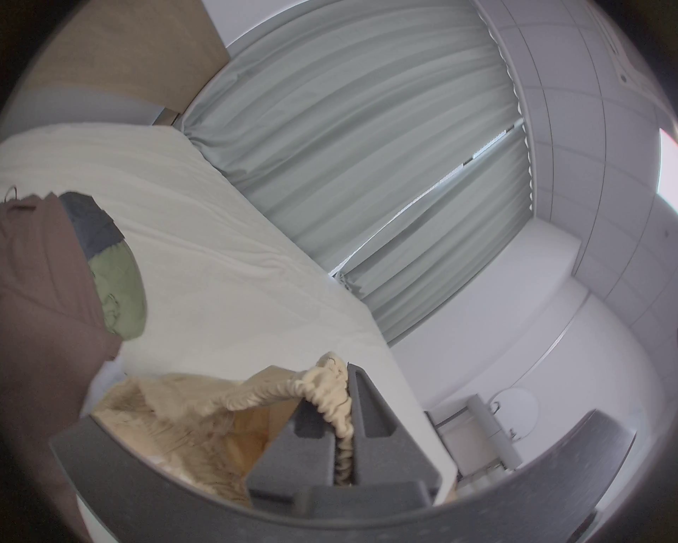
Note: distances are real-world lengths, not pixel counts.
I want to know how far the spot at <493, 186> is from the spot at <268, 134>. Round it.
It's about 191 centimeters.

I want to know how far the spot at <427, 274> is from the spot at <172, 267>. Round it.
It's about 188 centimeters.

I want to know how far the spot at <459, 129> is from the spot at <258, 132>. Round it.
It's about 140 centimeters.

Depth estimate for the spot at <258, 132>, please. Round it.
Looks like 79 centimeters.

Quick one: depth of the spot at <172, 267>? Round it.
29 centimeters.

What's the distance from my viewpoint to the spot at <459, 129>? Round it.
The camera is 100 centimeters from the spot at <459, 129>.

